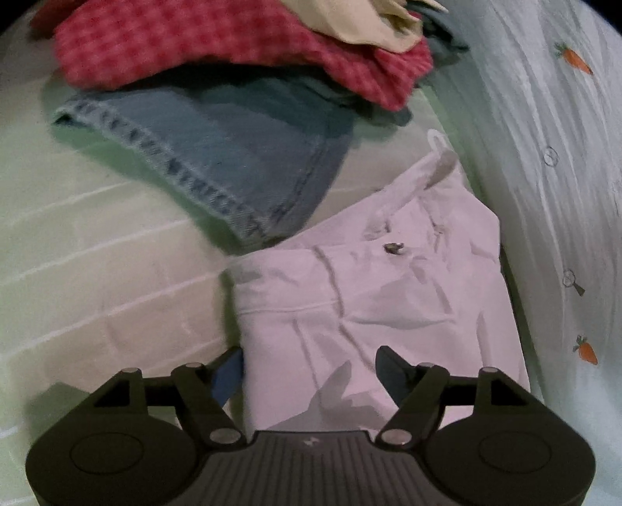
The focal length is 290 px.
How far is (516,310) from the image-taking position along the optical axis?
0.41 meters

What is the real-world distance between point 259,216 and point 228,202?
0.82 inches

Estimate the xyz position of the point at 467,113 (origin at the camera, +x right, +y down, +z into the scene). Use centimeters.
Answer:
(25.2, -27.0, 36.0)

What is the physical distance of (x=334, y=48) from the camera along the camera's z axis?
0.16 metres

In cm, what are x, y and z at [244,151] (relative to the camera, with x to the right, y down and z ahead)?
(-4.6, -8.4, 17.3)

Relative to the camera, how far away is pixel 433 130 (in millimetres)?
374

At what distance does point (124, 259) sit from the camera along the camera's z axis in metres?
0.14

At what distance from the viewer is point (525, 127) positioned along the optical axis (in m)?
0.29

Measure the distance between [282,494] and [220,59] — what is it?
0.716 feet

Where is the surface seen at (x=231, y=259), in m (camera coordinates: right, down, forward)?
(-0.051, -0.012, 0.171)

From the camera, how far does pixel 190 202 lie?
16.3 cm

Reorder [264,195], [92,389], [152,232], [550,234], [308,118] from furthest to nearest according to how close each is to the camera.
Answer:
[550,234]
[308,118]
[264,195]
[152,232]
[92,389]

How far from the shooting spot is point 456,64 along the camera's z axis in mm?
327

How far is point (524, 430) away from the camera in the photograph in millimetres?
50

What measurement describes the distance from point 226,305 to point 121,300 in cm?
6.3

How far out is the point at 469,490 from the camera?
37 millimetres

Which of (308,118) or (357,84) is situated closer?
(357,84)

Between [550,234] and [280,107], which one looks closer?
[280,107]

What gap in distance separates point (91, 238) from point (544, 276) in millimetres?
534

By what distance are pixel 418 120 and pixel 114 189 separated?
0.40 meters

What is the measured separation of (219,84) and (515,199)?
0.42 meters

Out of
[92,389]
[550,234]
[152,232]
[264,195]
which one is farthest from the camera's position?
[550,234]

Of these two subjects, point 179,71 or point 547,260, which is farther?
point 547,260
